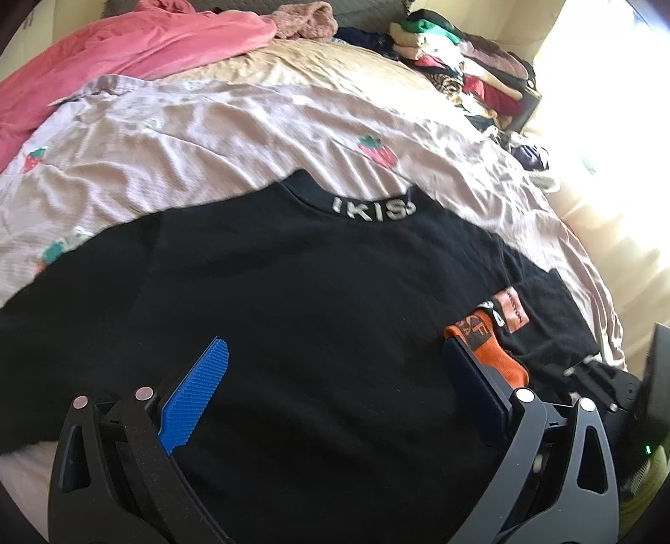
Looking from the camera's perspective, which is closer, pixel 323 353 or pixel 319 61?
pixel 323 353

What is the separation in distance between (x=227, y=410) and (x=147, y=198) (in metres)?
0.194

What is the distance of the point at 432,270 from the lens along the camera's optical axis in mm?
227

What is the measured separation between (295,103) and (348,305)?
0.338m

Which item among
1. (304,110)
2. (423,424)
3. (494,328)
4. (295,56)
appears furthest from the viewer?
(295,56)

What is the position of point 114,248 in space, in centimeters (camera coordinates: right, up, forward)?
(-16.8, 1.7, 14.7)

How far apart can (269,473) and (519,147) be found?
65.34 inches

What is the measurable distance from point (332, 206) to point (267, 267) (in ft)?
0.281

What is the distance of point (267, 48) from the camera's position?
68.9 cm

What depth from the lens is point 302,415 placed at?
0.136 metres

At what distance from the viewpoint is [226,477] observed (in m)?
0.102

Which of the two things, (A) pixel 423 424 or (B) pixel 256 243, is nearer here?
(A) pixel 423 424

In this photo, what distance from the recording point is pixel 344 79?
0.573 metres

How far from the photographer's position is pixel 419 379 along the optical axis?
0.557 feet

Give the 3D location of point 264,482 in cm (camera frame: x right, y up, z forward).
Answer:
(-3.9, -11.8, 10.8)

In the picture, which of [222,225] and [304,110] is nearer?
[222,225]

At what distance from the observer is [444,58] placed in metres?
1.037

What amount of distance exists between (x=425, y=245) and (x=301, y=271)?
12.4 cm

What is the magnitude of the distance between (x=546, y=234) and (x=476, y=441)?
1.344 feet

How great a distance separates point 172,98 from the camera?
0.295 metres

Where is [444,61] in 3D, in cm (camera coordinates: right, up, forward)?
(63.4, 120.5, 104.5)

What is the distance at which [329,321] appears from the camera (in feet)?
0.578

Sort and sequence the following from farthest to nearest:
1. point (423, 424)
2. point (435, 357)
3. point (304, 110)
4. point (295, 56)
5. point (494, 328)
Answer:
point (295, 56)
point (304, 110)
point (494, 328)
point (435, 357)
point (423, 424)
